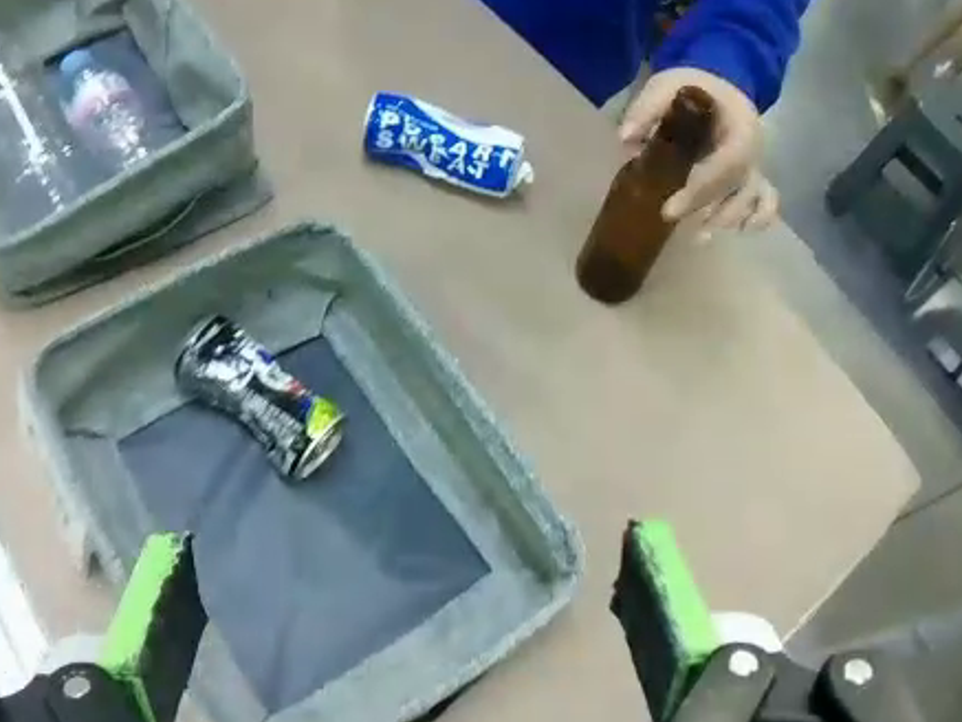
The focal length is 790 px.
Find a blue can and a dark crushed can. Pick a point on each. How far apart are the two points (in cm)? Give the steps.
Blue can: at (410, 135), depth ≈ 61.2 cm
Dark crushed can: at (225, 368), depth ≈ 48.1 cm
Difference across the image ≈ 21.0 cm
Depth difference = 61.2 − 48.1 = 13.1 cm
Total distance = √(difference across the image² + depth difference²) = √(21.0² + 13.1²) = 24.8 cm
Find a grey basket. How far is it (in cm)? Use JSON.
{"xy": [302, 289], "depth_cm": 54.7}
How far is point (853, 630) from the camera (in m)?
1.246
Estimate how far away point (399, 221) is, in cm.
61.6
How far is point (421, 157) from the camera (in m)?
0.619
